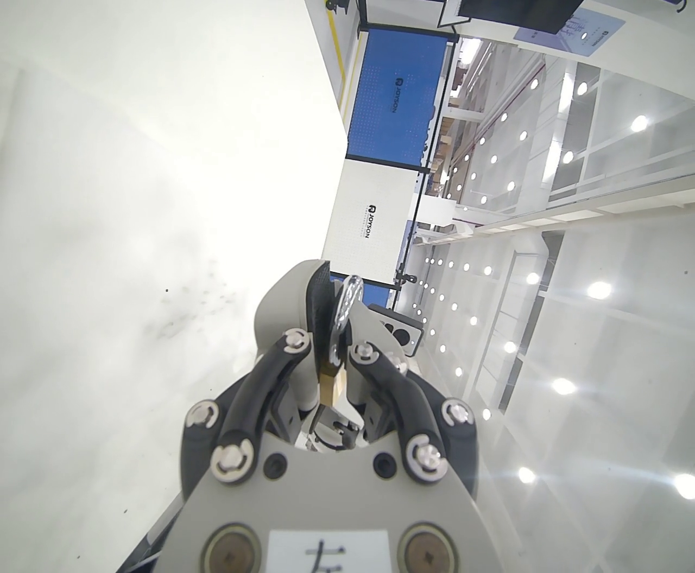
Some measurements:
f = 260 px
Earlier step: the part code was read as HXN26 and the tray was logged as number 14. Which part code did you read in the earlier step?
HXN26
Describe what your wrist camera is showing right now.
My two-fingered gripper is holding a shiny metallic object beside a white surface, in a large bright indoor space that appears sideways, with blue and white JOYSON panels behind.
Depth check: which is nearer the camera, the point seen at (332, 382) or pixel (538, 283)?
When the point seen at (332, 382) and pixel (538, 283) are compared by distance to the camera, the closer is the point seen at (332, 382).
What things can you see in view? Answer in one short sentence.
I can see my gripper holding a shiny metallic object, a white surface, blue and white panels, and a ceiling with many lights.
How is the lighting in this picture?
Bright, with the white surface nearly washed out
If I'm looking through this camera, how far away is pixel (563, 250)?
Pixel (563, 250) is at a depth of 14.5ft.
